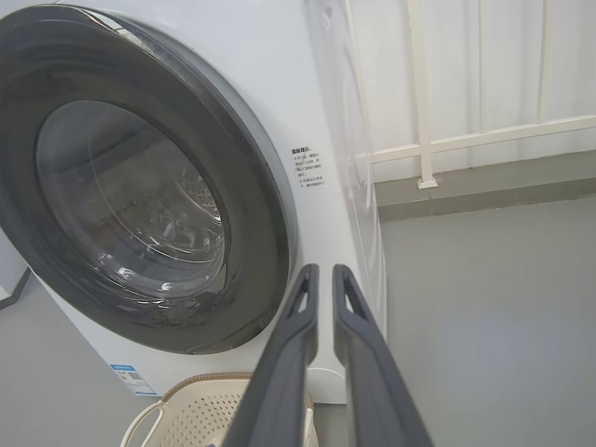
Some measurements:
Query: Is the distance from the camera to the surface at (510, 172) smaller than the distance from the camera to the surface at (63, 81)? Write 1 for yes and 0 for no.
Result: 0
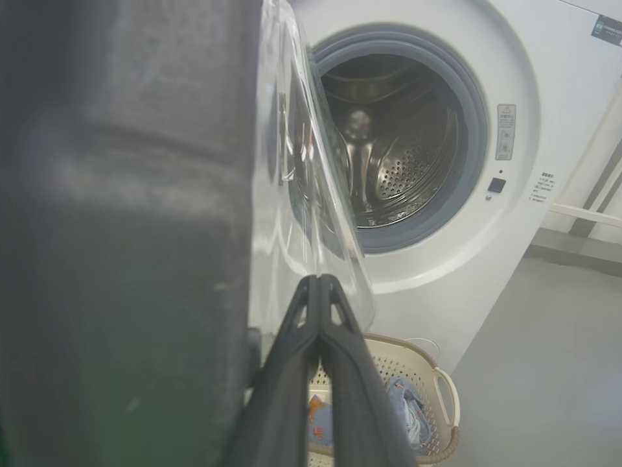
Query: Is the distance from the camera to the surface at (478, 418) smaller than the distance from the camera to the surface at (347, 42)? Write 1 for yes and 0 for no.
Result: 0
